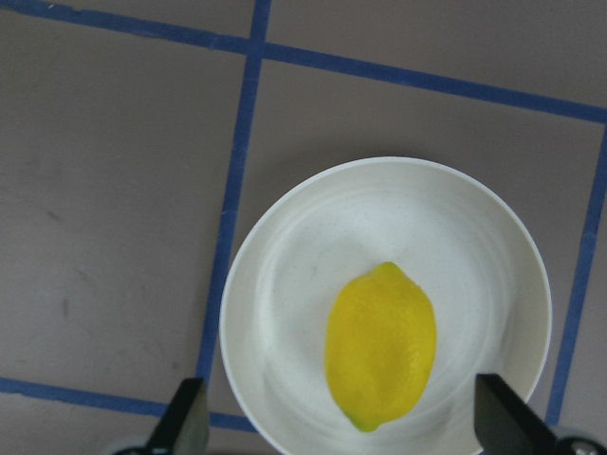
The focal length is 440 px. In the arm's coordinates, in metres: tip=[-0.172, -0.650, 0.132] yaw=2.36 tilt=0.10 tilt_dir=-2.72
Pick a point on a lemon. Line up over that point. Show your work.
Lemon: pixel (380, 348)
Going straight down, the gripper lands at: (318, 315)
Offset right in the picture ≈ 0.029 m
Offset up in the picture ≈ -0.006 m
Picture right, in the arm's axes = (cos(yaw), sin(yaw)) = (cos(2.36), sin(2.36)) = (-0.710, 0.704)
Picture up, in the arm's axes = (-sin(yaw), cos(yaw)) = (-0.704, -0.710)
Move = offset right × picture right + offset up × picture up = 0.029 × (-0.710, 0.704) + (-0.006) × (-0.704, -0.710) = (-0.016, 0.025) m
Goal = tip + move = (-0.172, -0.650) + (-0.016, 0.025) = (-0.188, -0.625) m
Distance to move = √((-0.016)² + 0.025²) = 0.030 m
Lined up already (within 0.02 m)? 0.030 ≥ 0.02, so no
